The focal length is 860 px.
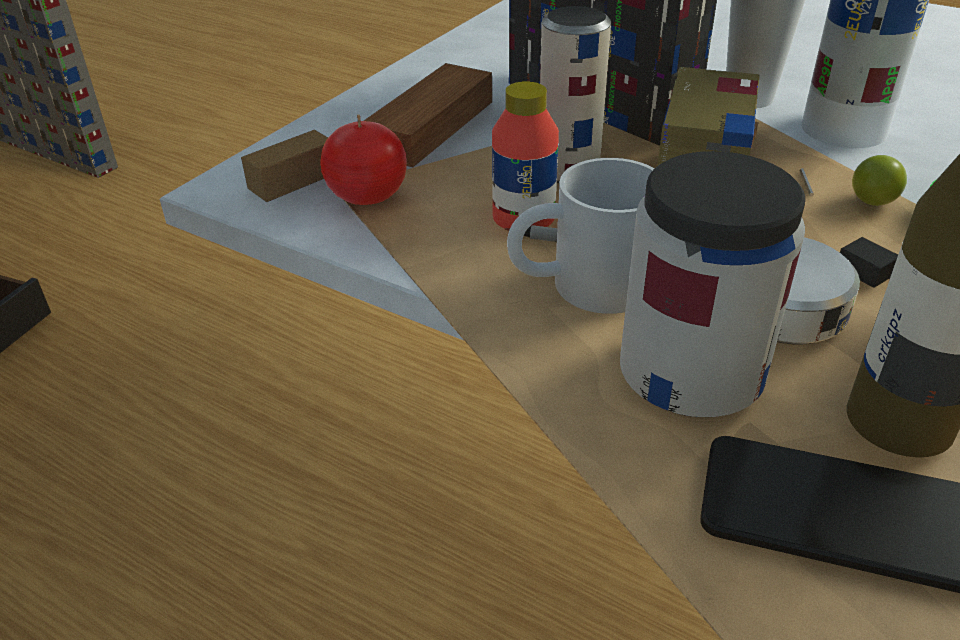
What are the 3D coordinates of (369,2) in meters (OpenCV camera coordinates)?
(-0.372, -1.070, 2.909)

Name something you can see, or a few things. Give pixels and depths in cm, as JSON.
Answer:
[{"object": "jar", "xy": [710, 281], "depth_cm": 44.4}, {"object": "bottle", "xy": [523, 155], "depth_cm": 63.0}]

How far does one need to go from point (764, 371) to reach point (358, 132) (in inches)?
14.05

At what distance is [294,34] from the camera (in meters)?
2.69

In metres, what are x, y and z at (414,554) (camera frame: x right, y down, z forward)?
(-0.089, 0.318, 1.171)

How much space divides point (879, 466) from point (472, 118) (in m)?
0.51

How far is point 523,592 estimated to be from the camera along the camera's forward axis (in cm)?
112.2

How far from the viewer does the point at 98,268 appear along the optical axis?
171.2 centimetres

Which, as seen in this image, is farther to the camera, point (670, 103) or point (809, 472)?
point (670, 103)

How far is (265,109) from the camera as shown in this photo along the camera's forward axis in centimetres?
227.0

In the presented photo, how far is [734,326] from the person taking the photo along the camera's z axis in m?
0.46

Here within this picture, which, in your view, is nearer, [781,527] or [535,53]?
[781,527]

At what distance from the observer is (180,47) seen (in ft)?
8.60

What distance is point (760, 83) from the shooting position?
82.1 centimetres

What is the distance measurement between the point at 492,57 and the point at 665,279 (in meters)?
0.57

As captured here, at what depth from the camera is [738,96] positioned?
67.4 cm

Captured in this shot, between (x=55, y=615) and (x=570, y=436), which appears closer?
(x=570, y=436)

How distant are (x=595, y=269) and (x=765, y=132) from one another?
1.065ft
